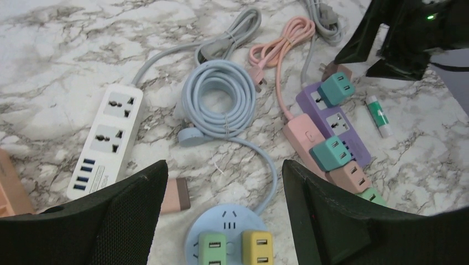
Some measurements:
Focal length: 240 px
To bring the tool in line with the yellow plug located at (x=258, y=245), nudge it right.
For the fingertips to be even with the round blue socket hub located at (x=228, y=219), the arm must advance 0.032m.
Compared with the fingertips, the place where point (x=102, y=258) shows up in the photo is lower.
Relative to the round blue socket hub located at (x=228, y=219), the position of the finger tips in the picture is higher.
